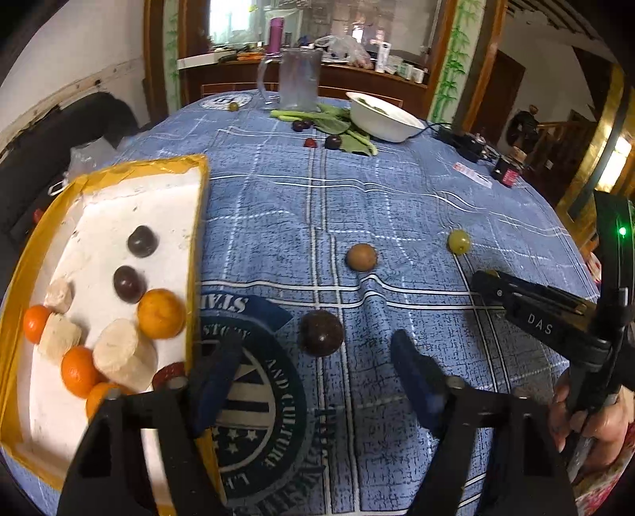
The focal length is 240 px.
### If the dark plum were pushed toward the left edge of the photo, would it get horizontally farther from the green grape at (458, 241)?
Yes

### If this photo were printed and then turned round through a full circle, which side would the green grape at (458, 241) be on, right or left?
Right

### A shout from the camera bounces off each object. Which of the green grape at (458, 241) or the dark plum sends its echo back quicker?
The dark plum

### Does reaching the dark plum with the camera take a longer move than reaching the green grape at (458, 241)?
No

